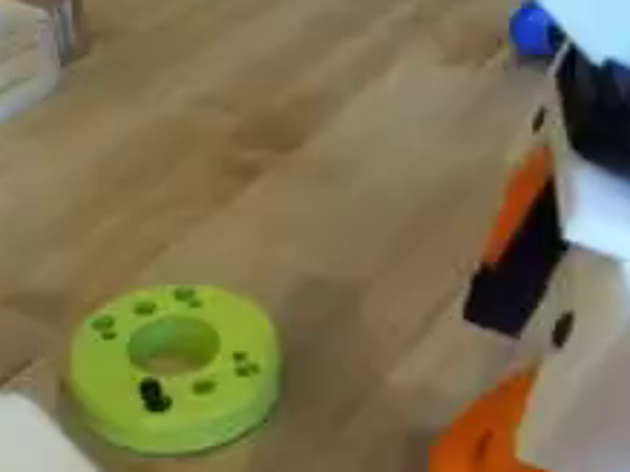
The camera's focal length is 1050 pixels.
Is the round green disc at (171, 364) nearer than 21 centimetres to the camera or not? No
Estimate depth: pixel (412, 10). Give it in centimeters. It's about 75.7 centimetres away.
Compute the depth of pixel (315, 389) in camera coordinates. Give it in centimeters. About 43.2 centimetres from the camera.
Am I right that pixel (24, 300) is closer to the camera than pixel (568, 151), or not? No
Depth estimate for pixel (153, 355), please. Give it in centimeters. I'd estimate 44.0 centimetres.
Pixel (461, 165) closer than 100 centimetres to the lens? Yes
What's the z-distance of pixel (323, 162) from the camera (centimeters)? The camera is 58.5 centimetres from pixel (323, 162).
